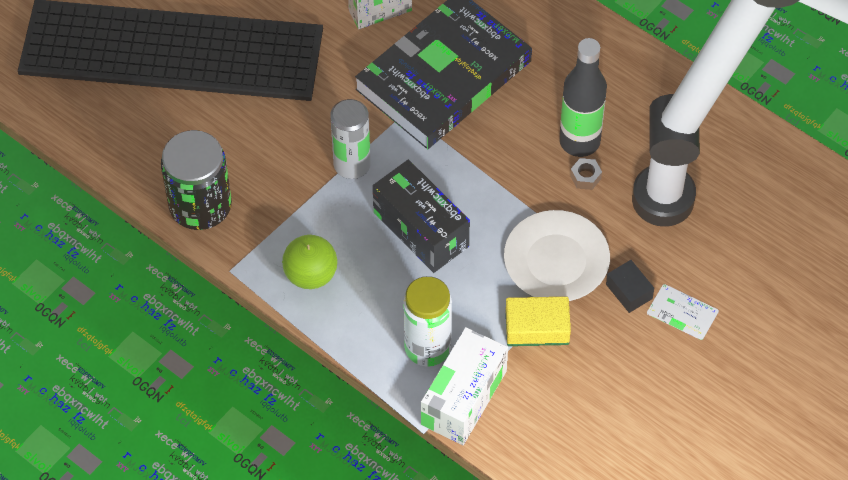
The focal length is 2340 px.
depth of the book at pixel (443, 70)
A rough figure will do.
Close to 340 cm.
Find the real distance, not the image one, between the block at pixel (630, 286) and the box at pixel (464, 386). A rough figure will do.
approx 29 cm
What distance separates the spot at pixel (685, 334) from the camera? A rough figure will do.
About 322 cm.
